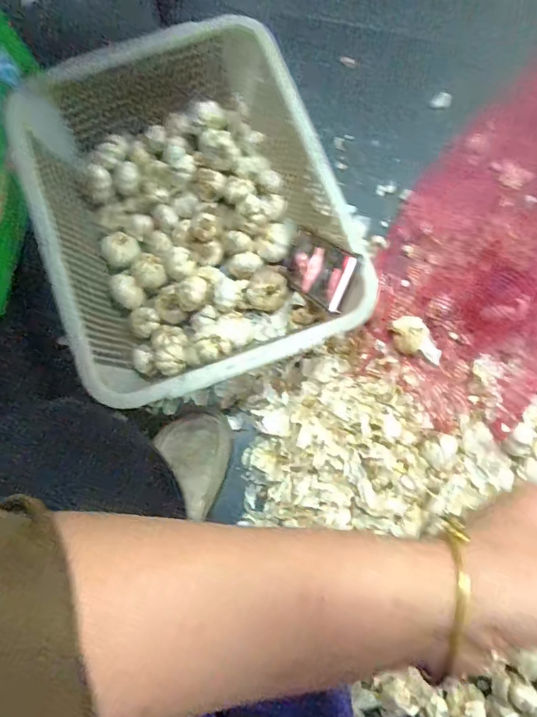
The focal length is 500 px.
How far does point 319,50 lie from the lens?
0.84 m

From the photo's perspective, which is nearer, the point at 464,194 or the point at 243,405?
the point at 243,405

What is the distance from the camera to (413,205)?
760 mm

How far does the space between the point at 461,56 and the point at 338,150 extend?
0.924 ft

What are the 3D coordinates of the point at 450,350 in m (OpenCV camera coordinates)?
(0.256, -0.011, 0.694)

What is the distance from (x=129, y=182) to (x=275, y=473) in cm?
47.2

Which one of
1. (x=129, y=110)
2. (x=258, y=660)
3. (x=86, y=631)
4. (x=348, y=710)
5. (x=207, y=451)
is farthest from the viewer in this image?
(x=129, y=110)

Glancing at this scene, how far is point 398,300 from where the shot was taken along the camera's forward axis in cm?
71.7

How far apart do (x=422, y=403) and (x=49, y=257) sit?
52.0cm

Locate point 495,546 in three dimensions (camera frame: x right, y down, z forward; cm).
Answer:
(9.4, 7.8, 20.7)

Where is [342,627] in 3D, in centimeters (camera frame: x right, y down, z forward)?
(2.9, 10.6, 19.8)

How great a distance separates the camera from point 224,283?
0.70 meters

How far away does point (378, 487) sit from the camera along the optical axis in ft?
2.13

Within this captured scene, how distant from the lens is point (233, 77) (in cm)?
72.4

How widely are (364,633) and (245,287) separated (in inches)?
22.00

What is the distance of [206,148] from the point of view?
0.71 m

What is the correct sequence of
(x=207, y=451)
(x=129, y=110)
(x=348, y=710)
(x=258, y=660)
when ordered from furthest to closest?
(x=129, y=110) > (x=207, y=451) > (x=348, y=710) > (x=258, y=660)

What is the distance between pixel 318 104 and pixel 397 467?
57.2 cm

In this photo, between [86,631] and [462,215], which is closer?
[86,631]

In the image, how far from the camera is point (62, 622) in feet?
0.57

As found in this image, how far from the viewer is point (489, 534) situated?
0.21 m

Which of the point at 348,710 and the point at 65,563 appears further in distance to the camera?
the point at 348,710

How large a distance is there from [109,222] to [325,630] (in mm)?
695
